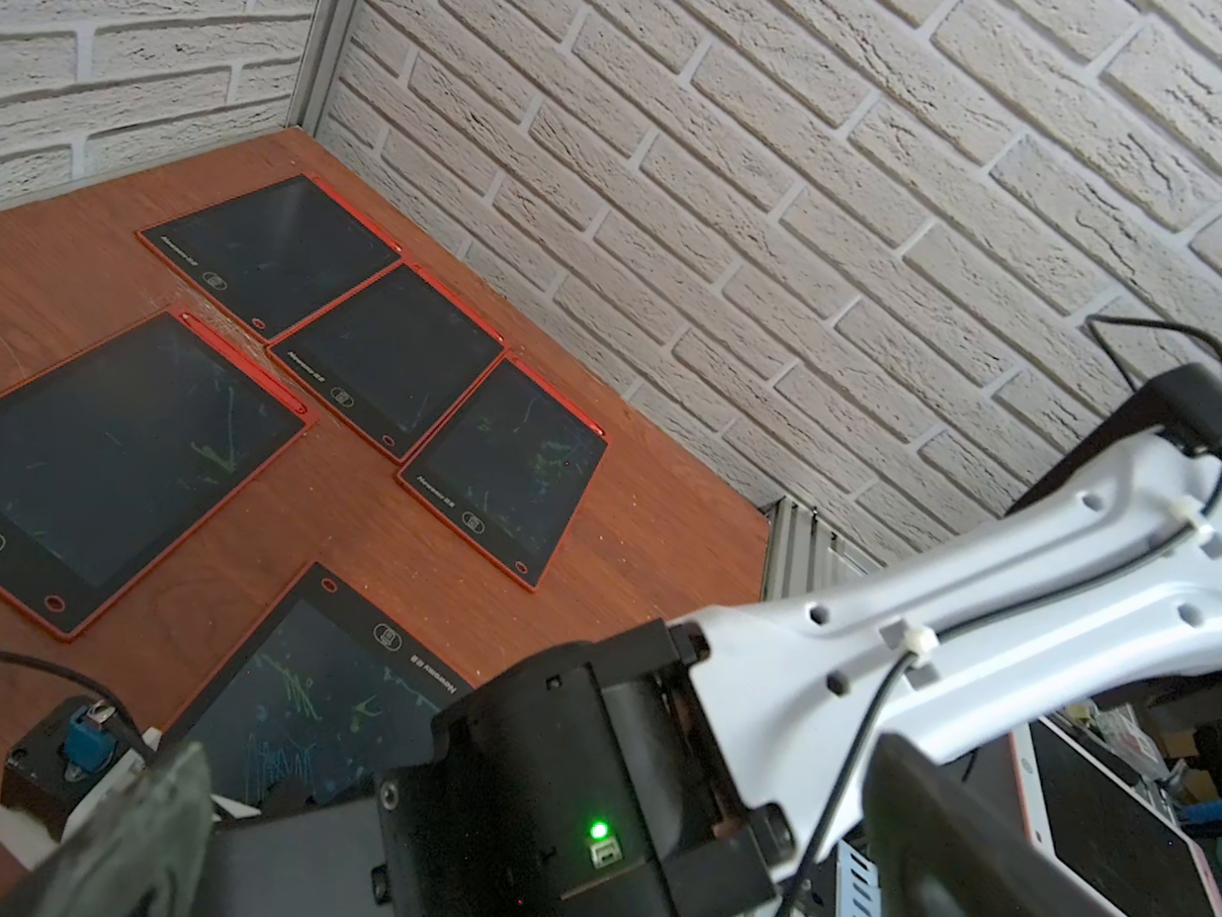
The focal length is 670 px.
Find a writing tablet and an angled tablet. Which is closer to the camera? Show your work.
Writing tablet: pixel (59, 488), depth ≈ 40.3 cm
Angled tablet: pixel (277, 248), depth ≈ 62.2 cm
Compare the depths: 40.3 < 62.2
Answer: writing tablet
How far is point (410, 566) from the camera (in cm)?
48.9
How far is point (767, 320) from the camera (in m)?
0.69
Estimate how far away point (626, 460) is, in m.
0.69
